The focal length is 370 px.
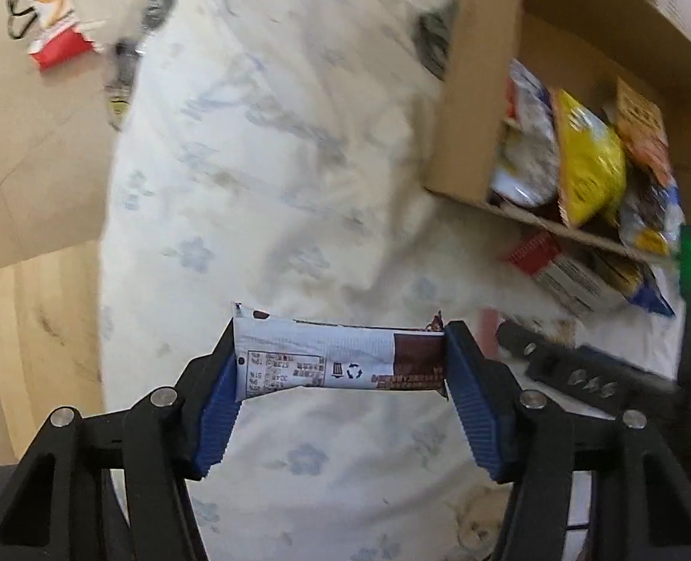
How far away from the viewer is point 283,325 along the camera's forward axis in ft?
0.348

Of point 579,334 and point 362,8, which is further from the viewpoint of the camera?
point 362,8

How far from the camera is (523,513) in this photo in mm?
48

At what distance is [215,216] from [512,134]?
0.644 feet

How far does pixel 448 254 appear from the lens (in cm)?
25.0

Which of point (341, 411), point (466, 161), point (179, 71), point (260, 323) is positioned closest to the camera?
point (260, 323)

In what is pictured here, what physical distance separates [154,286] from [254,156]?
0.110 metres

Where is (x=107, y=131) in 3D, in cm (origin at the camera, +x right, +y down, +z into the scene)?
(-55.4, -32.3, 67.2)

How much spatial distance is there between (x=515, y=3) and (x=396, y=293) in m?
0.188

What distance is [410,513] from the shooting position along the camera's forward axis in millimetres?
207

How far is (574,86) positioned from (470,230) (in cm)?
17.0

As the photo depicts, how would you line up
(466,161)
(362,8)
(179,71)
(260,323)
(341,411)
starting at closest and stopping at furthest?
(260,323)
(466,161)
(341,411)
(179,71)
(362,8)

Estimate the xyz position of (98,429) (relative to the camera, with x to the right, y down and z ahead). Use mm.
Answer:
(-58, 38, 69)

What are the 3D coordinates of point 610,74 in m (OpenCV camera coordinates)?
(0.255, -0.185, 0.242)

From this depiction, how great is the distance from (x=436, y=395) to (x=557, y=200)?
0.507ft

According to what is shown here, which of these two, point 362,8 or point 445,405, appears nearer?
point 445,405

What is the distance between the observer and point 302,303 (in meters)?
0.226

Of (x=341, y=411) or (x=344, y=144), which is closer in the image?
(x=341, y=411)

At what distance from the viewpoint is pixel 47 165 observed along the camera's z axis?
25.16 inches

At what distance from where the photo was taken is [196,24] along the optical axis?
255mm

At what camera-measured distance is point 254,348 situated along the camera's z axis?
0.103 m

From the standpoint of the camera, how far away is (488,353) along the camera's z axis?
9.44 inches

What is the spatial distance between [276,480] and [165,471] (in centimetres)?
16.6
